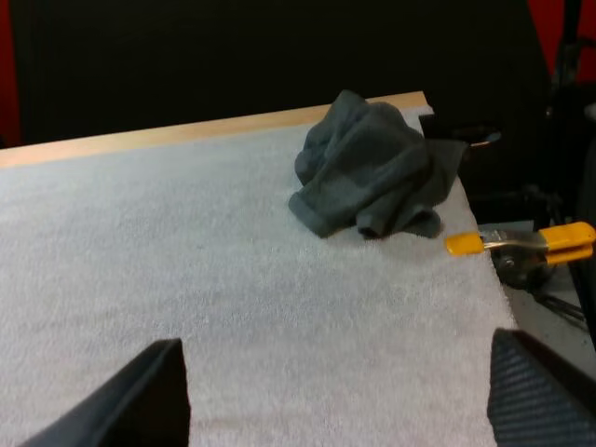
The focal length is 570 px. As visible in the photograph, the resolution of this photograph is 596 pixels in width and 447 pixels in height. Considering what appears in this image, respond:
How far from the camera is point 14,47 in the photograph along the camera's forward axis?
3.793 ft

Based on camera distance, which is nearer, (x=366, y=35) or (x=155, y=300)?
(x=155, y=300)

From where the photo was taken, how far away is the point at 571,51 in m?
1.093

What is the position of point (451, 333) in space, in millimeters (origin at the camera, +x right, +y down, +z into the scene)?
(125, 87, 488)

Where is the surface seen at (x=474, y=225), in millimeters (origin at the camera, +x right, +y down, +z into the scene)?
(175, -7, 587)

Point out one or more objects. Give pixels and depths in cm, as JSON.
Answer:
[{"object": "orange clamp", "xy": [521, 240], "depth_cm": 57.2}]

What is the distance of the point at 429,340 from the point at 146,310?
26.9 centimetres

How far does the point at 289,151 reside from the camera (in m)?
0.731

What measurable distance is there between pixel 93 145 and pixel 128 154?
6.7 centimetres

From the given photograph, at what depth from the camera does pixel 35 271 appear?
622mm

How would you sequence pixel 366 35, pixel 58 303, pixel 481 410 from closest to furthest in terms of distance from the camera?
pixel 481 410 < pixel 58 303 < pixel 366 35

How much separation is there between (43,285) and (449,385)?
42.5 cm

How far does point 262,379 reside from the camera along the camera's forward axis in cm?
47.6

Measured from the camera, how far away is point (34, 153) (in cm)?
81.5

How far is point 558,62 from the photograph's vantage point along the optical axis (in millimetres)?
1119

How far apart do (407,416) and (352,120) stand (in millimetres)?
342

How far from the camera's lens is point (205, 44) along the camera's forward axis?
1.105 m

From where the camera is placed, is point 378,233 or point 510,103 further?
point 510,103
